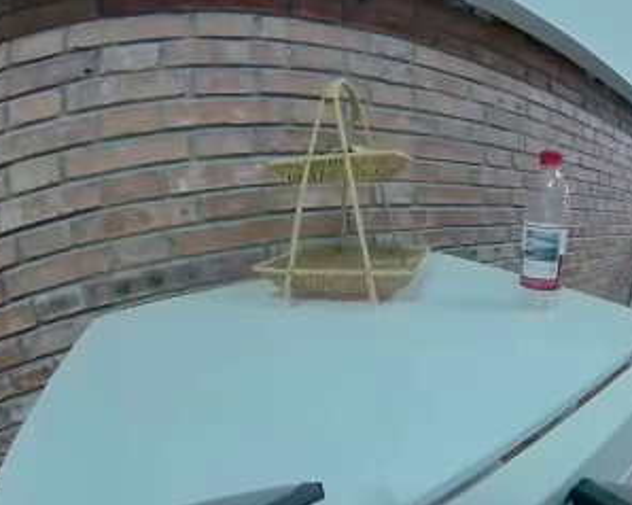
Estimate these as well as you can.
<question>Compute the norm of the vector from the spot at (486,425) to the spot at (429,467). Report lengths in cm.</question>
<answer>~6 cm.</answer>
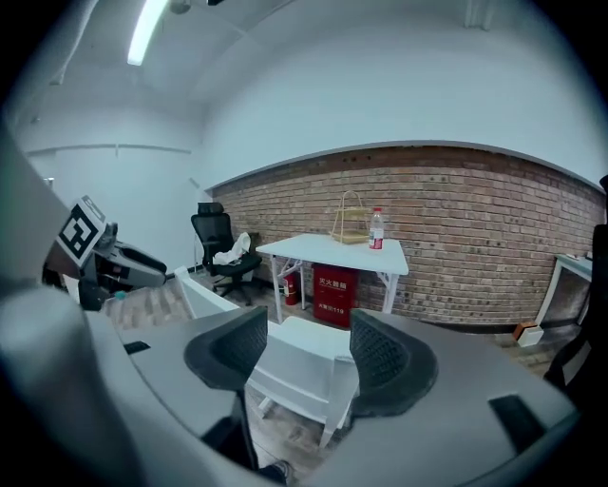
<question>Compute the norm of the vector from the spot at (249,116) to the spot at (371,209). Report lengths in cm.</question>
<answer>~172 cm.</answer>
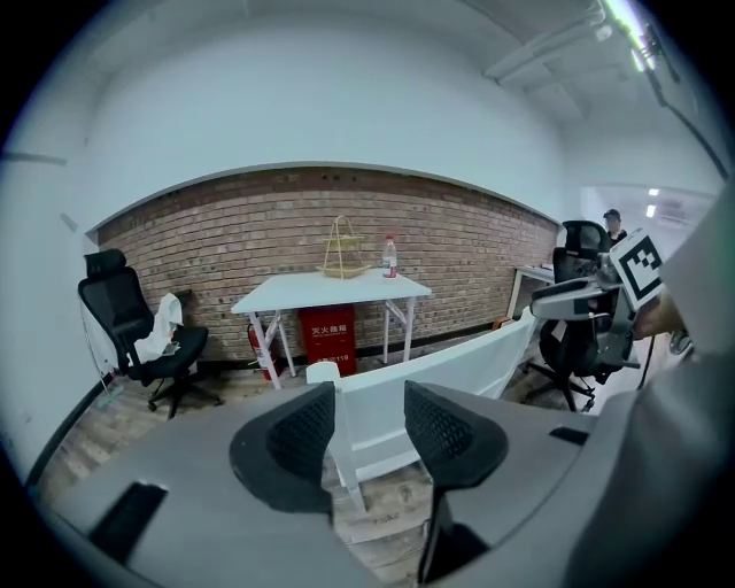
<question>Compute the norm of the vector from the spot at (451,264) to the spot at (302,431). Report lengths in cm.</question>
<answer>~154 cm.</answer>
